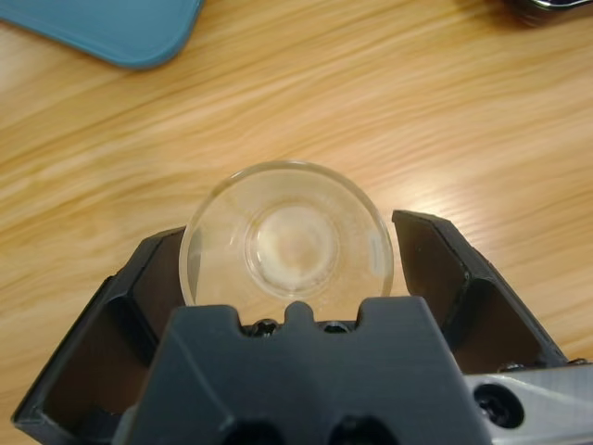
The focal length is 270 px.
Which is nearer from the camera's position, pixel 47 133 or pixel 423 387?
pixel 423 387

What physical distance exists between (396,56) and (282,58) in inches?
2.64

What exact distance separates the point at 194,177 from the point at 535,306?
0.229 m

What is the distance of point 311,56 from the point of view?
162 mm

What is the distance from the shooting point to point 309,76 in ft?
0.536

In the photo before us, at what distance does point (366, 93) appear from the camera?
6.43 inches

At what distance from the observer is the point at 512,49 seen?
158 mm

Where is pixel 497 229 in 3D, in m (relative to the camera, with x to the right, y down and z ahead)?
(0.119, -0.007, 0.168)

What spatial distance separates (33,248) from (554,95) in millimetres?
342

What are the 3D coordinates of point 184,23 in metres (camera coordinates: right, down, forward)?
(-0.068, -0.126, 0.158)

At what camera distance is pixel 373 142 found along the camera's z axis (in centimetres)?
16.6

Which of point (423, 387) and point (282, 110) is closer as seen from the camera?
point (423, 387)

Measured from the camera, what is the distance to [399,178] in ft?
0.549

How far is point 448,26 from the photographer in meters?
0.158

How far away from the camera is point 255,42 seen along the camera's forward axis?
163mm

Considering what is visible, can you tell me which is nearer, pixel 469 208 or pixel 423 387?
pixel 423 387

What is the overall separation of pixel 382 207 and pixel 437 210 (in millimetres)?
34
